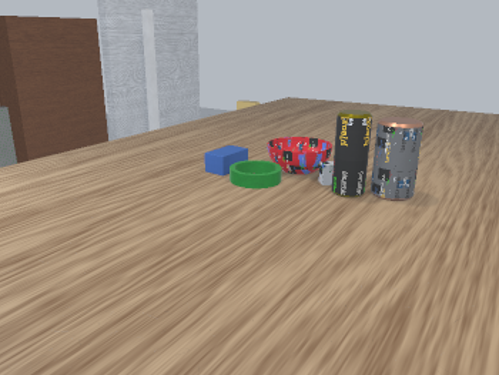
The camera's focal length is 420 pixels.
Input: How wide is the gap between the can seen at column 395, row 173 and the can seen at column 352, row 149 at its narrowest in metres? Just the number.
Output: 0.010
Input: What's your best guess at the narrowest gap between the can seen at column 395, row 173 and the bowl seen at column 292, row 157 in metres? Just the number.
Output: 0.097
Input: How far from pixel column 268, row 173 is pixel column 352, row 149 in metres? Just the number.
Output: 0.148
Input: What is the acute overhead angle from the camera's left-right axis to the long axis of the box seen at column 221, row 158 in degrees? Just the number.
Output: 54
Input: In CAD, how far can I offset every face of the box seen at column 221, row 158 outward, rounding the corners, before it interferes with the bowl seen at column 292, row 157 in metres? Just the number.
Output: 0.040
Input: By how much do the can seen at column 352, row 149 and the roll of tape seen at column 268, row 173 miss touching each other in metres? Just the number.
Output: 0.091
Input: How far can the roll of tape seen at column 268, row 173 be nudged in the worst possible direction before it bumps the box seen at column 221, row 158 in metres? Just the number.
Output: 0.014
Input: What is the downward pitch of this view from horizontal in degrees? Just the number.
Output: 20
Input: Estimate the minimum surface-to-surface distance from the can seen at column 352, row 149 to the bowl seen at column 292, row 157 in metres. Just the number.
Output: 0.057
